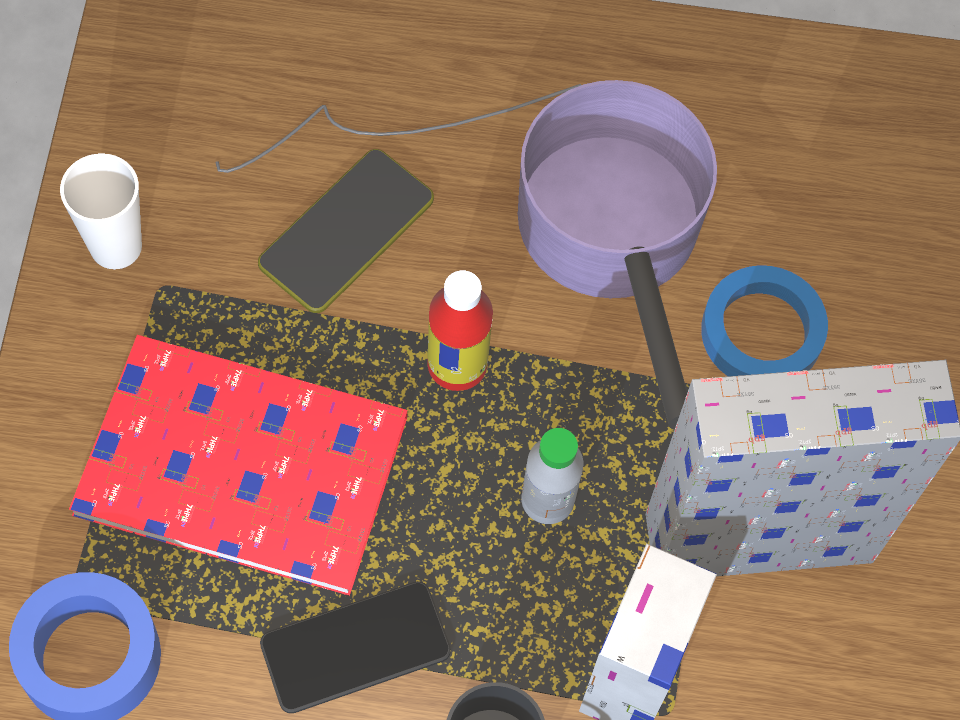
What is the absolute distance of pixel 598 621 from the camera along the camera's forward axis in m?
1.668

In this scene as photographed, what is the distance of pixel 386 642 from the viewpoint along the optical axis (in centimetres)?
164.6

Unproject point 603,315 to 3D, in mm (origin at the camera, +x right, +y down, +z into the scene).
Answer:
(109, -39, 1783)

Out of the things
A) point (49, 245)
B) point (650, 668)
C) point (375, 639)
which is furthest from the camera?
point (49, 245)

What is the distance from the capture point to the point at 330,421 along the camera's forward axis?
171.1cm

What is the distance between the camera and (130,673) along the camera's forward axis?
1.587 meters

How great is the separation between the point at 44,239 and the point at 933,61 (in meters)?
0.843

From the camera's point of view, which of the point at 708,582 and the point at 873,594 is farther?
the point at 873,594

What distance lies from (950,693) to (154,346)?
731 mm

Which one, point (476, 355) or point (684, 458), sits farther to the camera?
point (476, 355)

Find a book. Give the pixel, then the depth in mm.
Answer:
(240, 464), 1693 mm

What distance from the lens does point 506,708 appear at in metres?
1.620

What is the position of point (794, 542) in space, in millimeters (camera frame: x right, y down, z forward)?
(253, 147, 1621)

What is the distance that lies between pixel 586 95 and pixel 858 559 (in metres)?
0.468

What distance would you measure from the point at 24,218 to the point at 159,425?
96.6 centimetres

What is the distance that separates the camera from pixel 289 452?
169.9cm

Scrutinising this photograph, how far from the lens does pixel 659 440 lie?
1735 millimetres

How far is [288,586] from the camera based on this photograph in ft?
5.479
